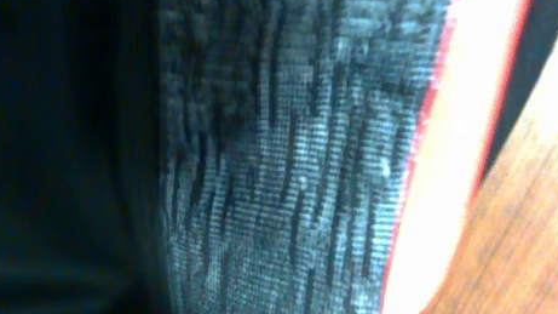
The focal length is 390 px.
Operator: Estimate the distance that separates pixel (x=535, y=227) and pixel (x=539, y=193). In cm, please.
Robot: 0.8
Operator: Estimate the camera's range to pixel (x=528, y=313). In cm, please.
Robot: 10.3
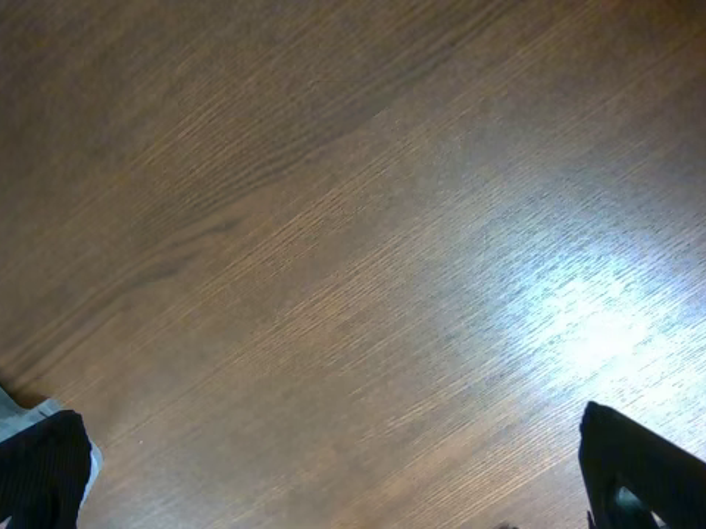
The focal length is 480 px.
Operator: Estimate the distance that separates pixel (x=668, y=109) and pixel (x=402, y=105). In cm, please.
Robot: 17.0
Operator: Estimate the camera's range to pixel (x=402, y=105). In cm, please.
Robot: 30.6
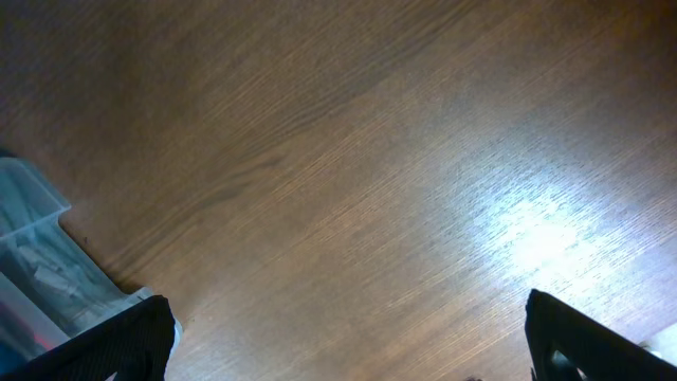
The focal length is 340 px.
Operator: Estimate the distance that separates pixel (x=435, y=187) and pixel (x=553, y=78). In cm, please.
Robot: 14.0
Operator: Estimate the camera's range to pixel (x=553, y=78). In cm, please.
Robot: 30.1
